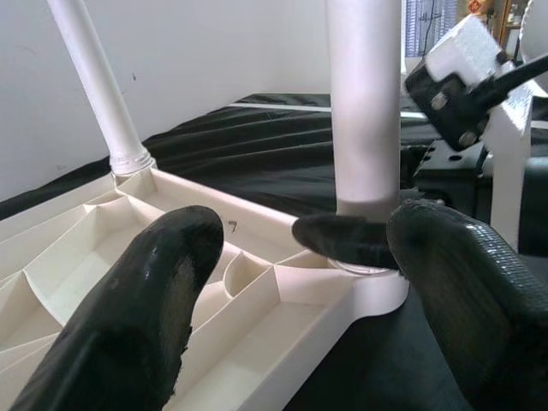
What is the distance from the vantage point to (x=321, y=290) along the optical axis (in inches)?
8.32

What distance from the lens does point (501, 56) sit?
0.15 metres

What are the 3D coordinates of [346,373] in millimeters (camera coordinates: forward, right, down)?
(202, 39, 97)

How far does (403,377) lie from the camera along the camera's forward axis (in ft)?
0.64

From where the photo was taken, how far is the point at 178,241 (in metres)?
0.08

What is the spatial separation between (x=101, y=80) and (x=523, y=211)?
361 mm

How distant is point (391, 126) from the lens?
0.17 metres

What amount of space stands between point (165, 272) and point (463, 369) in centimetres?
6.1

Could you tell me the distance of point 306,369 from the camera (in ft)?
0.64

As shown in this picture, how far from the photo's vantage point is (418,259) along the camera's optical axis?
83 mm

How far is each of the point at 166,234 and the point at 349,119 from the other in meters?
0.12

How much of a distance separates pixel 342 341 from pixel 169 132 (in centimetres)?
62.9

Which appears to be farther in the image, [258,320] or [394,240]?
[258,320]

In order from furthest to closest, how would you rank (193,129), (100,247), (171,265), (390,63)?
(193,129) > (100,247) > (390,63) > (171,265)

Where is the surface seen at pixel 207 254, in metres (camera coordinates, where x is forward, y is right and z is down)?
(0.088, -0.018, 0.012)

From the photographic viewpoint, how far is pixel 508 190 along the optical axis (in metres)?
0.14

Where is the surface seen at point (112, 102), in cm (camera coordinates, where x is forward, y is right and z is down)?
(34.8, -16.7, -10.4)

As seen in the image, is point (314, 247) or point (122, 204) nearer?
point (314, 247)

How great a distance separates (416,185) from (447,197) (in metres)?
0.02

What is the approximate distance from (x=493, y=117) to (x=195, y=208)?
12.4 cm

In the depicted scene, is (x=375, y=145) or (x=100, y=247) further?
(x=100, y=247)

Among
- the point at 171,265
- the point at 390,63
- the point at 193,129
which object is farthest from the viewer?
the point at 193,129

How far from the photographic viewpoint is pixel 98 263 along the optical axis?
0.29m
